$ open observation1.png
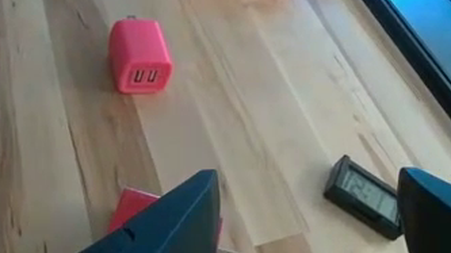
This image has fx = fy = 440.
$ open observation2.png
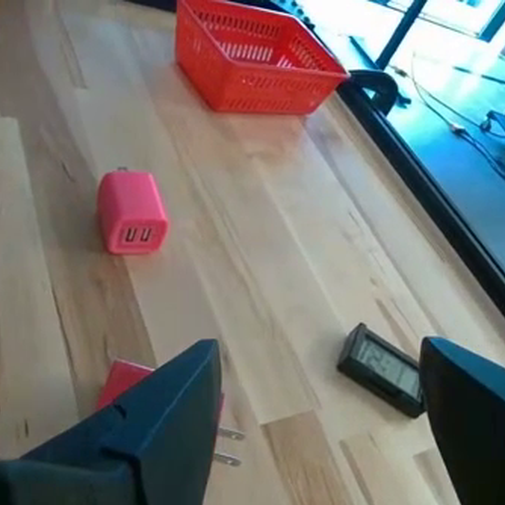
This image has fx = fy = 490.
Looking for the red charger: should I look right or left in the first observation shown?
left

